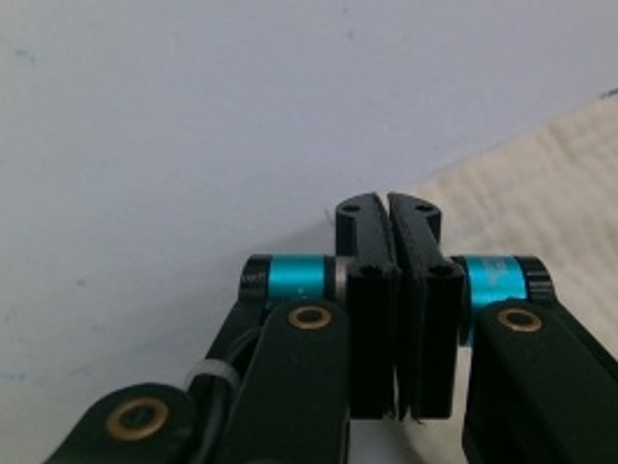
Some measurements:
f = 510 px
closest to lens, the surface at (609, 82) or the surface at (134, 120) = surface at (134, 120)
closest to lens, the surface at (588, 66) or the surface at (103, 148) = surface at (103, 148)
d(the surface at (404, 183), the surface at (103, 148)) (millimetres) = 81
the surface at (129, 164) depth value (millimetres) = 132
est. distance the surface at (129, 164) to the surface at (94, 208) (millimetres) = 15
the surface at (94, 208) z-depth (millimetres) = 124
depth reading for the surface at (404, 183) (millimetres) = 140
